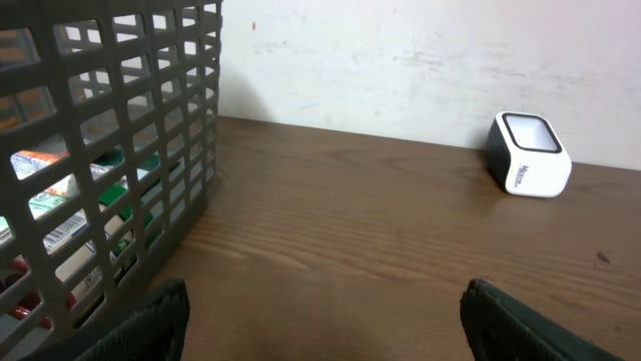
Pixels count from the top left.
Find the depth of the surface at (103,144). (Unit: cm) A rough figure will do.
18
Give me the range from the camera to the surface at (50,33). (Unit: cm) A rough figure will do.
14
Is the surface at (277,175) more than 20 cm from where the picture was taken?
Yes.
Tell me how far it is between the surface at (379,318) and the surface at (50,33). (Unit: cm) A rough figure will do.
28
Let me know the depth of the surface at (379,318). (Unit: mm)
281
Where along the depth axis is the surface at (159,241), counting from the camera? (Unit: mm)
293
